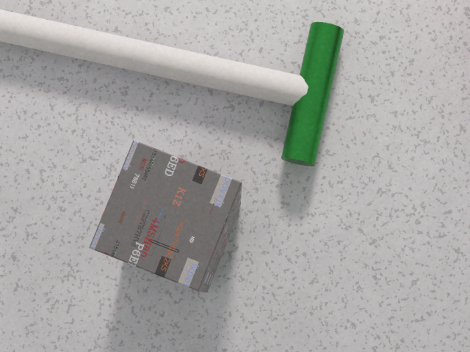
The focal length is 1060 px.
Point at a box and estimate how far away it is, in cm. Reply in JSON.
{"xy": [169, 217], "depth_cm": 63.6}
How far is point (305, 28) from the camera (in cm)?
85.2
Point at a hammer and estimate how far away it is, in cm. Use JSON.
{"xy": [204, 70], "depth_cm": 82.2}
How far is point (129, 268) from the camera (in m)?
0.830
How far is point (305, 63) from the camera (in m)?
0.828
